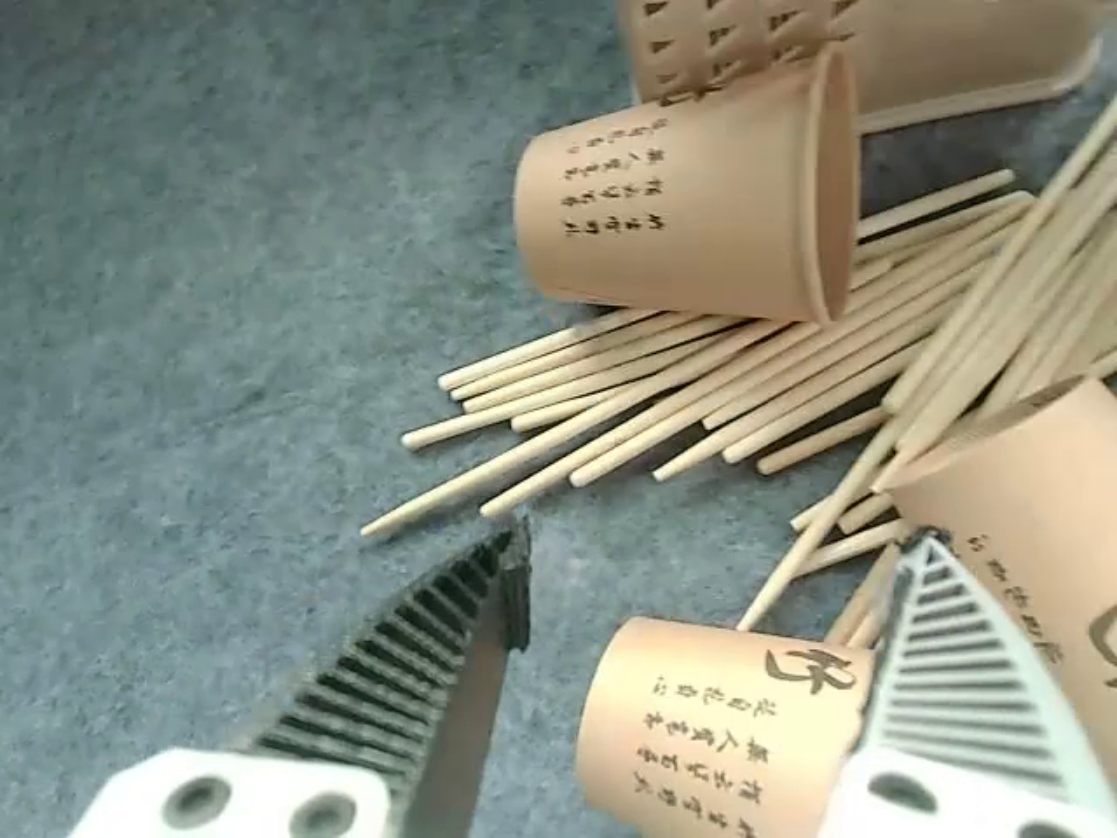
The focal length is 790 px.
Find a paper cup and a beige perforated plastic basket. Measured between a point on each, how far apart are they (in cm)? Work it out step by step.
Paper cup: at (707, 201), depth ≈ 20.1 cm
Beige perforated plastic basket: at (932, 60), depth ≈ 22.5 cm
Gap in the image plane ≈ 8.3 cm
Depth gap = 22.5 - 20.1 = 2.4 cm
Distance = √(gap in the image plane² + depth gap²) = √(8.3² + 2.4²) = 8.6 cm
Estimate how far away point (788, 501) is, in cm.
24.5
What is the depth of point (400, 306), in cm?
29.0
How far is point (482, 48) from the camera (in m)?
0.301
